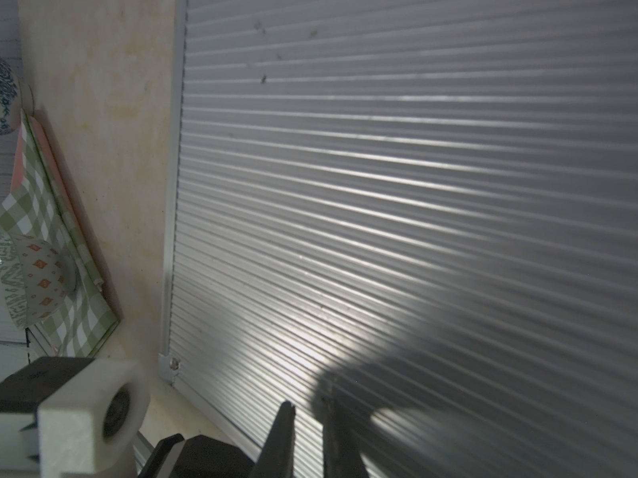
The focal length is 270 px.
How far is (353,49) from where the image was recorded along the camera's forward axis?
73mm

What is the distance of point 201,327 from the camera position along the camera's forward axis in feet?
0.397

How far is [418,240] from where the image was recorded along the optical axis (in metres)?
0.068

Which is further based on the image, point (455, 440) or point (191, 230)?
point (191, 230)

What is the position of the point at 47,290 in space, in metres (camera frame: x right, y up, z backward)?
(-0.238, -0.042, -0.228)

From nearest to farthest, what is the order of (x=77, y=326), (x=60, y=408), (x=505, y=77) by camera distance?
(x=505, y=77)
(x=60, y=408)
(x=77, y=326)

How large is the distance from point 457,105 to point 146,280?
0.189 meters

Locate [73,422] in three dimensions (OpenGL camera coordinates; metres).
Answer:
(-0.079, -0.055, -0.082)

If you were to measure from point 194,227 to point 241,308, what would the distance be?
4.2cm

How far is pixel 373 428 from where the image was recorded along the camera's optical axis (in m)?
0.080

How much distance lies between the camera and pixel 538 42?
0.176 ft

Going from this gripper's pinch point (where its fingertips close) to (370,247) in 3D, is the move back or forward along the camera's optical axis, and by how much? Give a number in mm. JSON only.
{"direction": "back", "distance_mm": 18}

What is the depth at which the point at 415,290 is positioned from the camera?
2.75 inches

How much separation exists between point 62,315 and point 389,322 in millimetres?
328

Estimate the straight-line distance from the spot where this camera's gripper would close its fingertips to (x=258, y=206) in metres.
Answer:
0.068

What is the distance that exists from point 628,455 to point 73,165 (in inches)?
13.18

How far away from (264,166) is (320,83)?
1.21 inches

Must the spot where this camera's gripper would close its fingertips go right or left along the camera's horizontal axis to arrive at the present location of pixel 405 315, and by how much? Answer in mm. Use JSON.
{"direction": "right", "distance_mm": 25}

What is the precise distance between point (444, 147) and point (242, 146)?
0.224 feet

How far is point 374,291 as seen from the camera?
0.249ft

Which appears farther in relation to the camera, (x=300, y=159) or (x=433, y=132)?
(x=300, y=159)

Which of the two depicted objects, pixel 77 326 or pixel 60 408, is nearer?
pixel 60 408

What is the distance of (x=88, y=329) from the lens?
223 millimetres

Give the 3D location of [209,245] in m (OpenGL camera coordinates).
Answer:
(-0.048, -0.003, -0.115)

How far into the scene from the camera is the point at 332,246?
0.082 meters

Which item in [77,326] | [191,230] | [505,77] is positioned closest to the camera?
[505,77]

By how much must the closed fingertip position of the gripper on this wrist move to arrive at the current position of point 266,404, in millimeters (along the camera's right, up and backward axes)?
(-19, -7, -9)
